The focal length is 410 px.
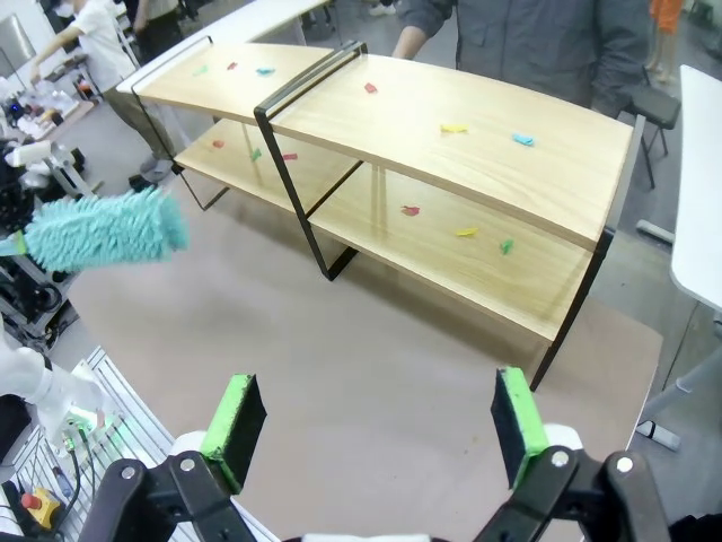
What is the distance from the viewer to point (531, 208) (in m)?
0.330

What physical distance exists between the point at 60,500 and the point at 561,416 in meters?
1.077

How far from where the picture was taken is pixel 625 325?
57.8cm

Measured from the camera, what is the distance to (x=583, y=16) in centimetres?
55.0

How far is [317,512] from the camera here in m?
0.514

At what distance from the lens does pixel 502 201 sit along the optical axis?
1.116 ft

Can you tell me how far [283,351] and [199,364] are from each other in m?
0.165

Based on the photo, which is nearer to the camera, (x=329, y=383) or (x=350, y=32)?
(x=329, y=383)

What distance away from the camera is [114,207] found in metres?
0.481

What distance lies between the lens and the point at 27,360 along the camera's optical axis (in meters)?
0.627

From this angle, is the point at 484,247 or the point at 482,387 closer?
the point at 484,247

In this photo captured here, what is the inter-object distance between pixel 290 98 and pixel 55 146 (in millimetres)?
1945

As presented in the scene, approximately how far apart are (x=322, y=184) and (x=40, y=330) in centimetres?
217.6

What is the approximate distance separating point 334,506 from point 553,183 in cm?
49.6

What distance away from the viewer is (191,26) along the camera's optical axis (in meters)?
3.531

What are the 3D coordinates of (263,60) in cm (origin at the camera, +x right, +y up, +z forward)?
(-16.2, 35.8, 59.2)

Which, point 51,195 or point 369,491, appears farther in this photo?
point 51,195

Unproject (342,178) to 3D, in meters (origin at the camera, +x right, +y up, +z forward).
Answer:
(-0.032, 0.163, 0.656)

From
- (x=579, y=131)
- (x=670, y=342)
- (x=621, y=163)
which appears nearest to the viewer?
(x=621, y=163)

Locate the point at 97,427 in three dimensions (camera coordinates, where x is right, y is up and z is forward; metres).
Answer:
(-0.621, -0.350, 0.771)

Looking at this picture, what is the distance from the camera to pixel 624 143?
362 millimetres

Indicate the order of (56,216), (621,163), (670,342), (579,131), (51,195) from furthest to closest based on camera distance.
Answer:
1. (51,195)
2. (670,342)
3. (56,216)
4. (579,131)
5. (621,163)

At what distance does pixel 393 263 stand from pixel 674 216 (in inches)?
68.69
